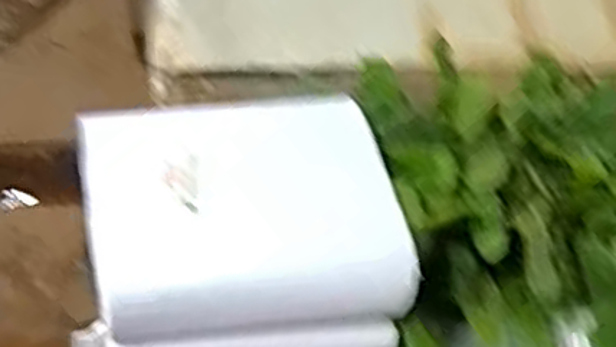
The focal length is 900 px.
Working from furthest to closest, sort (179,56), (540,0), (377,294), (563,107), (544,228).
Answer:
1. (540,0)
2. (179,56)
3. (563,107)
4. (544,228)
5. (377,294)

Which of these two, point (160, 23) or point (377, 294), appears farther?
point (160, 23)

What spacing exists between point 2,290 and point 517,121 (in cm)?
115.8

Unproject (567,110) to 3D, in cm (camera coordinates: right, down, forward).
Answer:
(21.2, -5.1, 77.2)

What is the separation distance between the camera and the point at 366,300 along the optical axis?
24.88 inches

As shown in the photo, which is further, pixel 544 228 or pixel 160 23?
pixel 160 23

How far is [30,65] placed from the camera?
1971mm

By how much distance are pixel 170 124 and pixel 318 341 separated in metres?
0.193

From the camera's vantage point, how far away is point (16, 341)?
4.996 feet

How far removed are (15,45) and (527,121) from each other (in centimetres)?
152.5

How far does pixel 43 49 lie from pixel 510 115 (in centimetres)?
146.8

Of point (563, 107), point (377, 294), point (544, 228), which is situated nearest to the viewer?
point (377, 294)

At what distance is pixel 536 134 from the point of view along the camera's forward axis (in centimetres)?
70.1

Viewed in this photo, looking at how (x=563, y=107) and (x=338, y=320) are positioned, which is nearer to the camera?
(x=338, y=320)

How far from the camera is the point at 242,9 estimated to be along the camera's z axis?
977mm

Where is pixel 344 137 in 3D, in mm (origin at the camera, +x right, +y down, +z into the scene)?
(27, -26, 684)

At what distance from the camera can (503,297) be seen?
2.333 feet

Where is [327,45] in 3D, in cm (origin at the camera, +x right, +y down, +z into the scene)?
(1.9, -13.4, 97.3)

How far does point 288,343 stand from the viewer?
659 mm

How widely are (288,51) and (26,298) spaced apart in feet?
2.754

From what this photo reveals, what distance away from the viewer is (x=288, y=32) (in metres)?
0.973

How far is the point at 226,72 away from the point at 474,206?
328 millimetres

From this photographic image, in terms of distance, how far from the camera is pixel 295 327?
646 mm
